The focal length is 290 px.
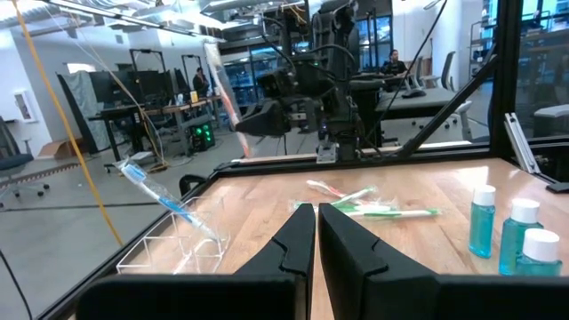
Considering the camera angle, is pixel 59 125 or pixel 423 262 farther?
pixel 59 125

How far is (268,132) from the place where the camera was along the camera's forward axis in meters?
0.476

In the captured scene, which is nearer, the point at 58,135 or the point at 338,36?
the point at 338,36

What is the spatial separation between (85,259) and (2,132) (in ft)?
9.757

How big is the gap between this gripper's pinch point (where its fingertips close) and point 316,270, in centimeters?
30.0

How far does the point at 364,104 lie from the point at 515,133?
0.719 metres

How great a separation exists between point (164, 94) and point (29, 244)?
8.192 feet

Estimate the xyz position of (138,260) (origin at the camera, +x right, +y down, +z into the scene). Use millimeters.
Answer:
(-240, 157, 462)

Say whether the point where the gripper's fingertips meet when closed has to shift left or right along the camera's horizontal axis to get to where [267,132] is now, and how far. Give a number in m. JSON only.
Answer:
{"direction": "left", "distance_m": 0.042}

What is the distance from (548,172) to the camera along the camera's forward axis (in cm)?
66.5

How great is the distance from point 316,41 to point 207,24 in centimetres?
471.4

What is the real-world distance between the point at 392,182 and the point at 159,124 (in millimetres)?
4211

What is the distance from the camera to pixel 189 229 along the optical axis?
53.8 centimetres

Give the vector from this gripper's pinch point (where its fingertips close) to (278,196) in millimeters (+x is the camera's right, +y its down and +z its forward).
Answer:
(-28, 54, 527)

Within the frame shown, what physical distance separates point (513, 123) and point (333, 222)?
29.35 inches

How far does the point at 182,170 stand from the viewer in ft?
11.634

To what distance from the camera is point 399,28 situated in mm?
3536

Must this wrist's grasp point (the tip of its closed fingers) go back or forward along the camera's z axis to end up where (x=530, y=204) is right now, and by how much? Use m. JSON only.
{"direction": "forward", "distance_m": 0.177}

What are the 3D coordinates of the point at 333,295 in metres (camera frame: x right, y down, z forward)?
(0.014, 0.039, 0.085)

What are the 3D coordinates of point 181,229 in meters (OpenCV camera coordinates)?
(-0.198, 0.126, 0.542)

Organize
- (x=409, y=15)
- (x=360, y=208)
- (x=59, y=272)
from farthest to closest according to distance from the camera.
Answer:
(x=409, y=15) → (x=59, y=272) → (x=360, y=208)

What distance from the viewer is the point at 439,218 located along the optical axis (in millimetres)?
463

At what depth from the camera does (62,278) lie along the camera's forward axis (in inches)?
74.33

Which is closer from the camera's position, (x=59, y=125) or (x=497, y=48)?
(x=497, y=48)

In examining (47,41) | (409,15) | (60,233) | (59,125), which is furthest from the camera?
(59,125)

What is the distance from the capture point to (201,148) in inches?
172.10

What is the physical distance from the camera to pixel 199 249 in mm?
469
